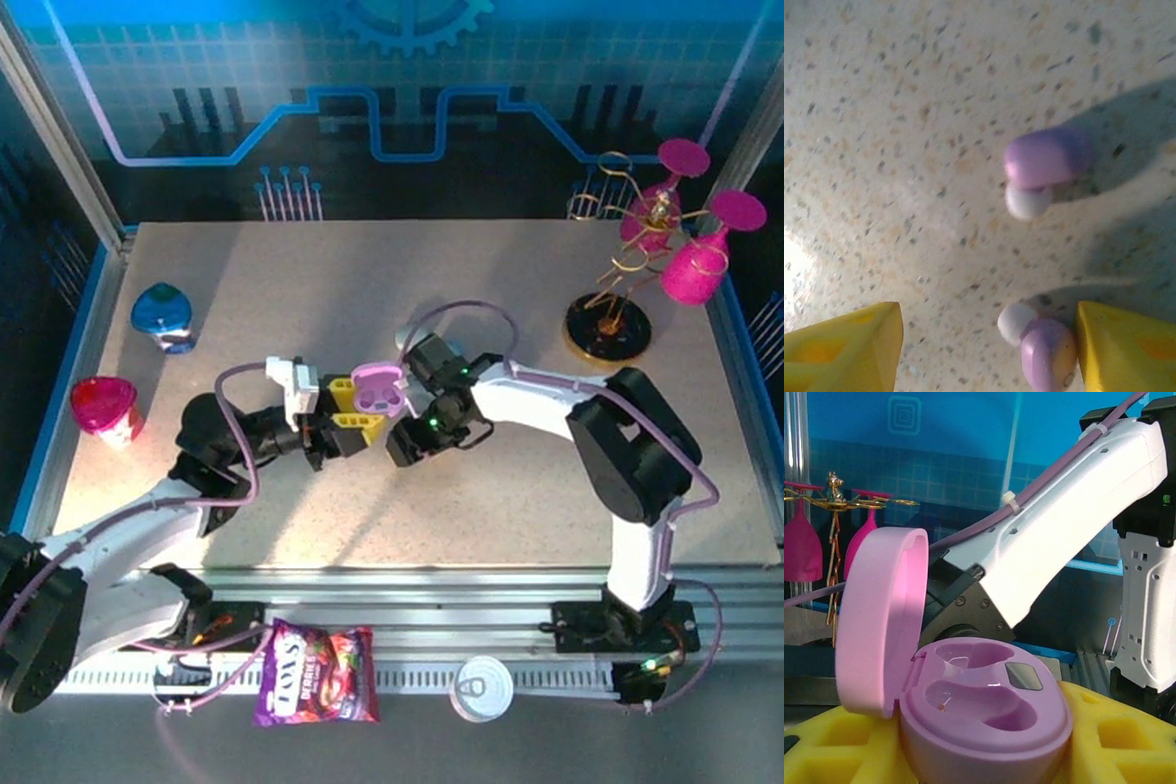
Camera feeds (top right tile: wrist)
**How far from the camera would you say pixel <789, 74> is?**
0.116 m

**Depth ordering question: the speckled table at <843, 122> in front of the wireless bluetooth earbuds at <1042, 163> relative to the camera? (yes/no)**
no

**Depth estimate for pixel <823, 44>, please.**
0.108 m

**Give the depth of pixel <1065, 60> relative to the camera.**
0.082 m

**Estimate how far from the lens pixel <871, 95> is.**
0.105 m

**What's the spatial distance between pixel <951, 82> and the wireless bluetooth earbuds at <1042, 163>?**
0.039 m

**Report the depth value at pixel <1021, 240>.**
0.096 m

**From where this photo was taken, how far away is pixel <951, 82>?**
0.094 m

